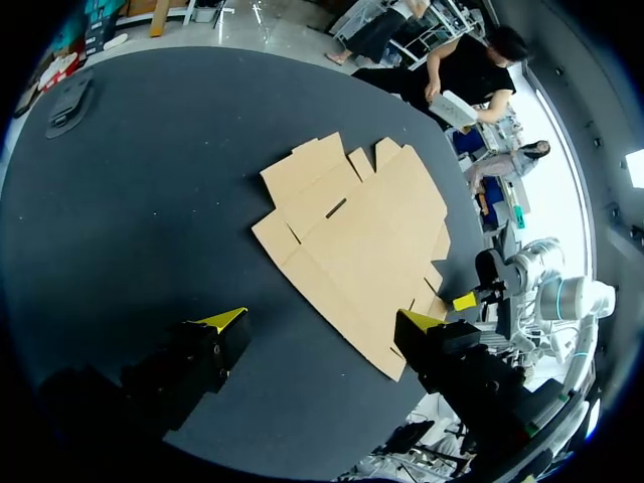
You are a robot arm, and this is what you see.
A string stretched from point 264,157 to point 418,133 would measure 45.9 cm.
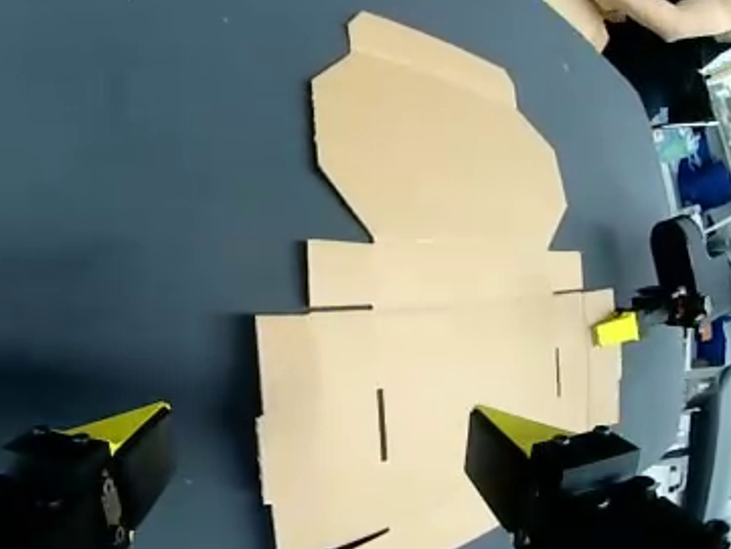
A string stretched from point 73,381 to point 497,533 would measure 31.3 cm.
